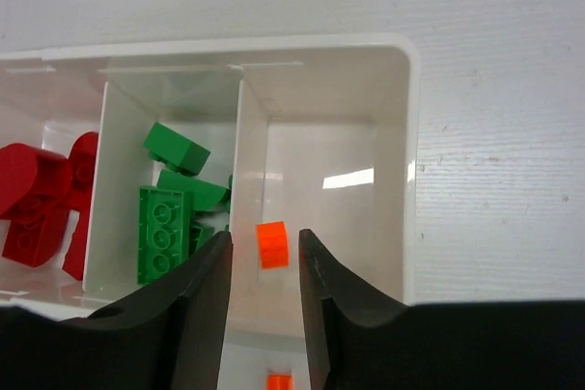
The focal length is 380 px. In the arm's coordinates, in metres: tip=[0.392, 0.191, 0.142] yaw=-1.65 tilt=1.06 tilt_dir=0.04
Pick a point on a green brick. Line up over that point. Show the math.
Green brick: pixel (208, 195)
Spot straight below the gripper: (308, 245)
Offset right in the picture: about -0.055 m
Offset up in the picture: about 0.031 m
Picture right, in the arm's axes = (cos(yaw), sin(yaw)) = (cos(-1.65), sin(-1.65)) = (-0.079, -0.997)
Picture up, in the arm's axes = (-sin(yaw), cos(yaw)) = (0.997, -0.079)
Move = offset right * picture right + offset up * picture up = -0.055 * (-0.079, -0.997) + 0.031 * (0.997, -0.079) = (0.035, 0.052) m
Goal = tip + move = (0.392, 0.191) + (0.035, 0.052) = (0.427, 0.243) m
Length of the move = sqrt(0.035^2 + 0.052^2) = 0.063 m
Lined up to begin with (within 0.02 m)? 0.063 >= 0.02, so no
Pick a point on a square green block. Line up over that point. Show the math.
Square green block: pixel (165, 210)
Spot straight below the gripper: (308, 245)
Offset right in the picture: about -0.082 m
Offset up in the picture: about 0.022 m
Picture right, in the arm's axes = (cos(yaw), sin(yaw)) = (cos(-1.65), sin(-1.65)) = (-0.079, -0.997)
Picture up, in the arm's axes = (-sin(yaw), cos(yaw)) = (0.997, -0.079)
Move = offset right * picture right + offset up * picture up = -0.082 * (-0.079, -0.997) + 0.022 * (0.997, -0.079) = (0.028, 0.080) m
Goal = tip + move = (0.392, 0.191) + (0.028, 0.080) = (0.420, 0.271) m
Length of the move = sqrt(0.028^2 + 0.080^2) = 0.085 m
Lined up to begin with (within 0.02 m)? 0.085 >= 0.02, so no
